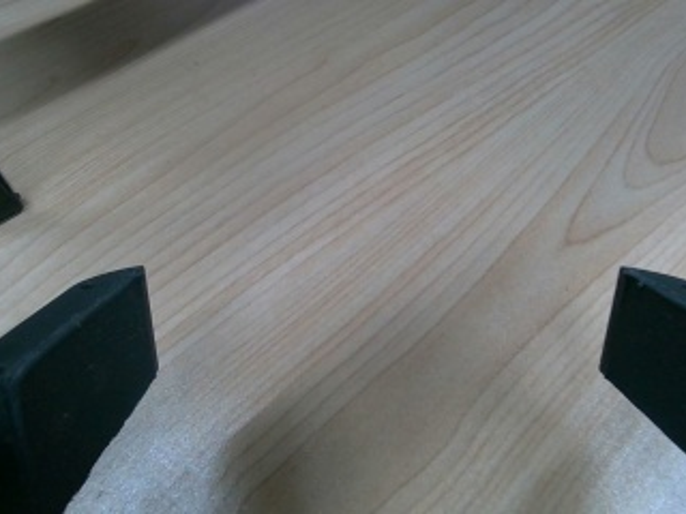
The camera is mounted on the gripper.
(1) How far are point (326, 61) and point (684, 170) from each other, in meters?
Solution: 0.200
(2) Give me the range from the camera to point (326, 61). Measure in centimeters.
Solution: 28.9
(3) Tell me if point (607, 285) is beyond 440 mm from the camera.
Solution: No.
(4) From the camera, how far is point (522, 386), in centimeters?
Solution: 16.4
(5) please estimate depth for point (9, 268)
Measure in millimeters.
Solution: 211
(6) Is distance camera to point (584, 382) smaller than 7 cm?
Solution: No.
